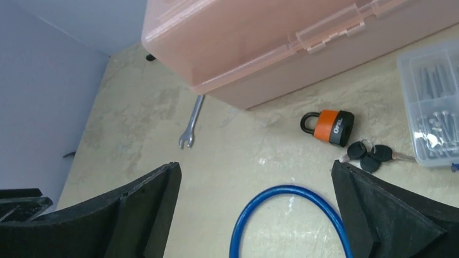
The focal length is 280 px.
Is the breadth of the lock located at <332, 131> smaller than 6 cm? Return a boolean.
True
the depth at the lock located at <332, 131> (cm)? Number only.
35.0
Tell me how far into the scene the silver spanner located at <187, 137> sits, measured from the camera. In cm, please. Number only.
52.8
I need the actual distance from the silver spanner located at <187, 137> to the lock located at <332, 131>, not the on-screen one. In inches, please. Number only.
11.6
